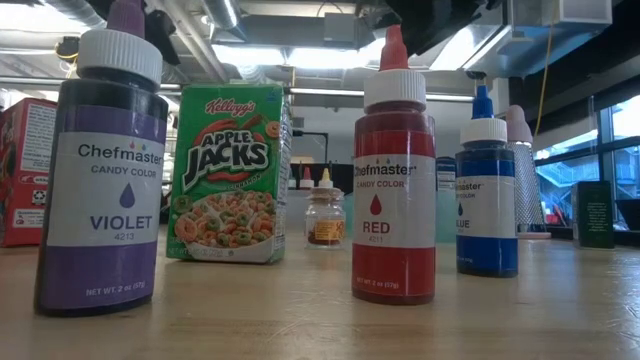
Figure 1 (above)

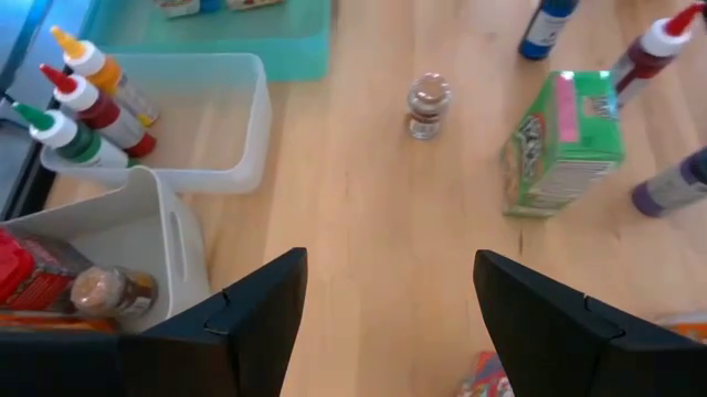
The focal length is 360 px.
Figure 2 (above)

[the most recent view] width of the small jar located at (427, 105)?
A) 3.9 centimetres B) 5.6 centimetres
A)
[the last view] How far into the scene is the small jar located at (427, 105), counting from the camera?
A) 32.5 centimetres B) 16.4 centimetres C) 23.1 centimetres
A)
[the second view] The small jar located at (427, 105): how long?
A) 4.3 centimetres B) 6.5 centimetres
B)
